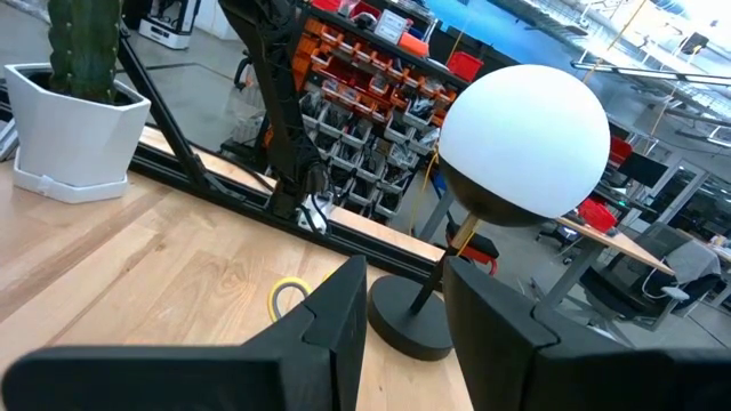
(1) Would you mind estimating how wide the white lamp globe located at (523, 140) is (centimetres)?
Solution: 19 cm
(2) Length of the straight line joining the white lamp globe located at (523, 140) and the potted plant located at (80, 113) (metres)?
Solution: 0.51 m
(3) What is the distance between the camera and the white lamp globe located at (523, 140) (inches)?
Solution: 16 in
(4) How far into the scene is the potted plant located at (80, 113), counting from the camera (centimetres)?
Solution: 43 cm
